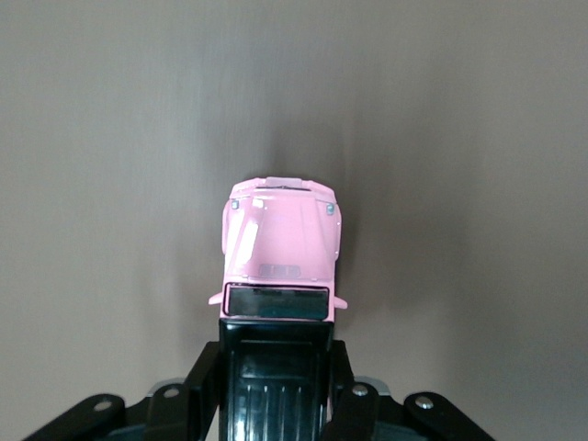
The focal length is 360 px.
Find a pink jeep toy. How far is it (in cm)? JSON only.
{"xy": [280, 220], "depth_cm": 13.4}
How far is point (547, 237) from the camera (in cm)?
17.0
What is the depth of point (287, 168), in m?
0.16
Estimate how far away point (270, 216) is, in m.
0.13
